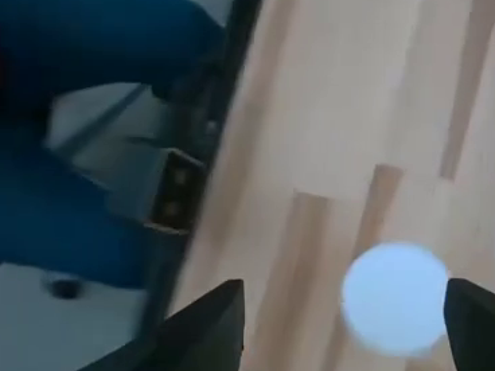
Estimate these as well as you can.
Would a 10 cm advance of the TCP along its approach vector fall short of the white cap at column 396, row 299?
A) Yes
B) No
B
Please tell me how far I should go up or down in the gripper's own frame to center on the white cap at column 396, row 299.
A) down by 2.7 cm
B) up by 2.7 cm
A
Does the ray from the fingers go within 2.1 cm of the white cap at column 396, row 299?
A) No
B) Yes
A
